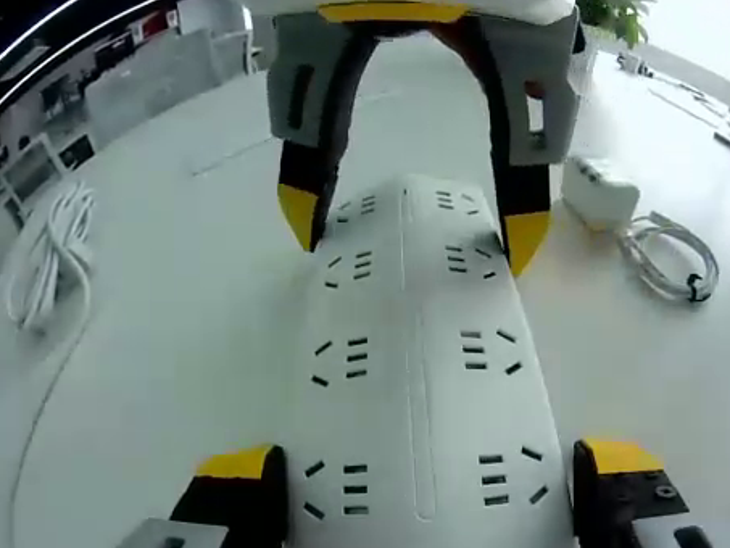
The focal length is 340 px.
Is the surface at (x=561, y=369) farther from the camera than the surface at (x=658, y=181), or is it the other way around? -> The surface at (x=658, y=181)
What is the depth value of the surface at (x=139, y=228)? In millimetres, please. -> Roughly 267mm
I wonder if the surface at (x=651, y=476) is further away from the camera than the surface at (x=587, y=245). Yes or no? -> No
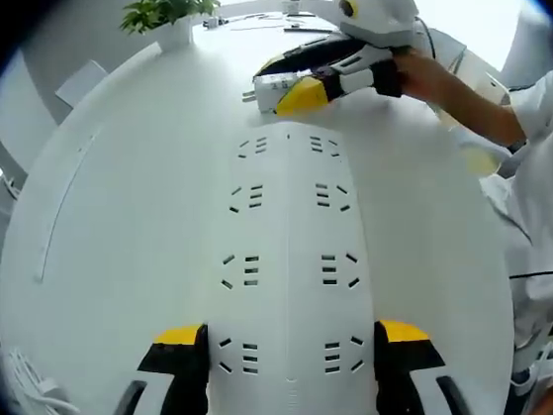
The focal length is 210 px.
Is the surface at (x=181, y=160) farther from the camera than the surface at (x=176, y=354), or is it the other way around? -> The surface at (x=181, y=160)
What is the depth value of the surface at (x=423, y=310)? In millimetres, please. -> Roughly 105mm
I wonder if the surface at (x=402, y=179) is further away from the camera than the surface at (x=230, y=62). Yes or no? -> No
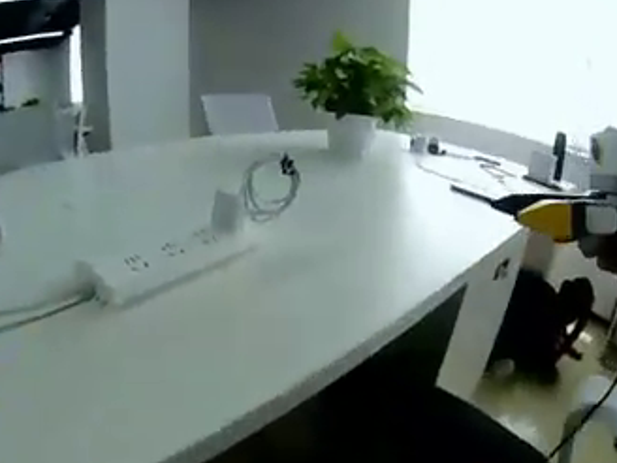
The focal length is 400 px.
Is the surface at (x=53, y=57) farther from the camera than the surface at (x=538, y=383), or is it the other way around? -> The surface at (x=53, y=57)
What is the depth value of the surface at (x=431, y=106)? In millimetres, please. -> Roughly 2365mm
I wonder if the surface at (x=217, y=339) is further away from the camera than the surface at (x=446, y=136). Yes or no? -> No
